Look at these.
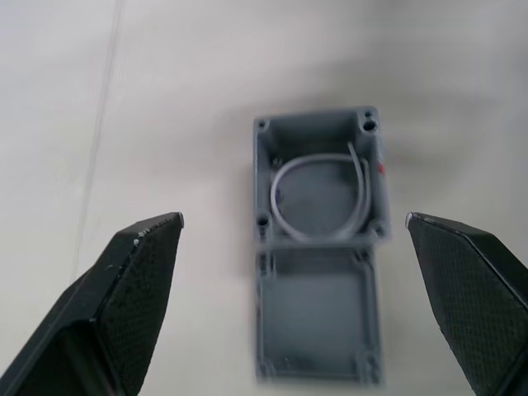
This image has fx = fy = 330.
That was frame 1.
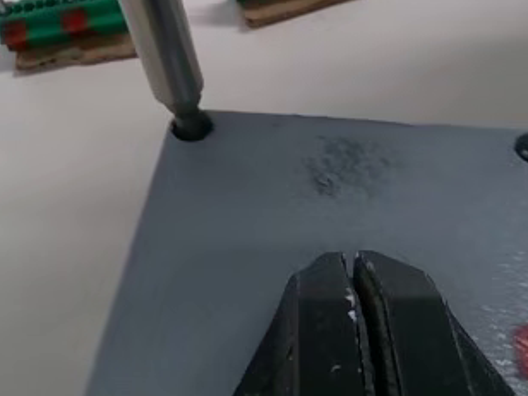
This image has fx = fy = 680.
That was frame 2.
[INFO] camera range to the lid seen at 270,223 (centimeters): 11
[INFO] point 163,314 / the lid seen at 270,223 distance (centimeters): 2
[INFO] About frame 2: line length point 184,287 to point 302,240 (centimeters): 2
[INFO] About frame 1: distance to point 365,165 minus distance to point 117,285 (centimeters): 12
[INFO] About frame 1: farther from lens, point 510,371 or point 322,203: point 322,203
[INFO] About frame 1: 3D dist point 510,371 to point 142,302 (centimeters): 7
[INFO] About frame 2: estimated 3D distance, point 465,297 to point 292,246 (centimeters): 3
